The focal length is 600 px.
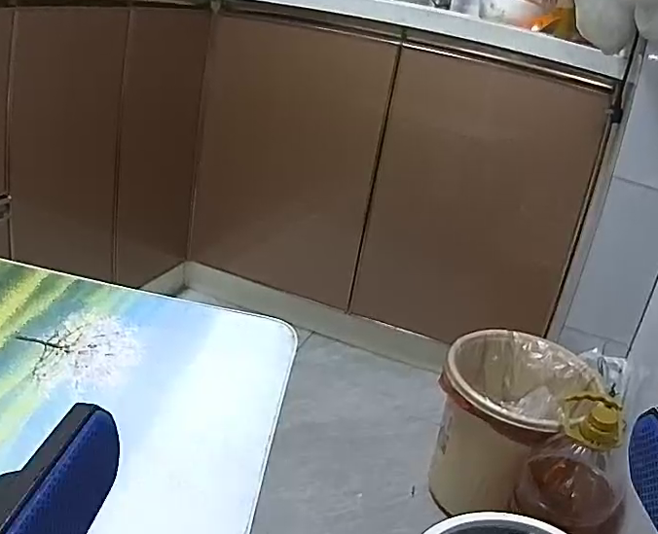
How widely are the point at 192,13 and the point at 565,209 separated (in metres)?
0.908

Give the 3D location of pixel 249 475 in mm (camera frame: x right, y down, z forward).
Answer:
(-59, 152, 418)

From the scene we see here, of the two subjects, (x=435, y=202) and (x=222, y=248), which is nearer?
(x=435, y=202)

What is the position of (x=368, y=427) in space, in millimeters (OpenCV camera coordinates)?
(78, 329, 1202)

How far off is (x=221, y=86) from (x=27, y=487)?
1373 millimetres

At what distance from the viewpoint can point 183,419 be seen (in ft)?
1.518

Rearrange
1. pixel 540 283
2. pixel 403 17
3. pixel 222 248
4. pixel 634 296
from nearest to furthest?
pixel 634 296 < pixel 403 17 < pixel 540 283 < pixel 222 248

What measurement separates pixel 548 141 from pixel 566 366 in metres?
0.455

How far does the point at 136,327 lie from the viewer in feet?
1.871

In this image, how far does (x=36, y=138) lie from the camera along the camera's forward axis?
0.922 meters

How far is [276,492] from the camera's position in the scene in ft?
3.284

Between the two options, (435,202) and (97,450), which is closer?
(97,450)

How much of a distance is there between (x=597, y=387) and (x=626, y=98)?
1.700 feet

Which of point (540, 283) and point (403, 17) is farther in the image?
point (540, 283)

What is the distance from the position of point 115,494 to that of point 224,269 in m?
1.172

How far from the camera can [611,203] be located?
38.24 inches

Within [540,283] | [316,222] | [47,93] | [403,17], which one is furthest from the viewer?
[316,222]

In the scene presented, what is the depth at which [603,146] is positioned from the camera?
1099 millimetres

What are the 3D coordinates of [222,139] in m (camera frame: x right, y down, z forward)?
(-0.258, -0.303, 1.408)

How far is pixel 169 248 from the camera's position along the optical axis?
147.0cm

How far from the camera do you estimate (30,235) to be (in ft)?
3.225

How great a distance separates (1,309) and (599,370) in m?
0.974

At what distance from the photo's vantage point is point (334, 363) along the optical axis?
4.593 ft
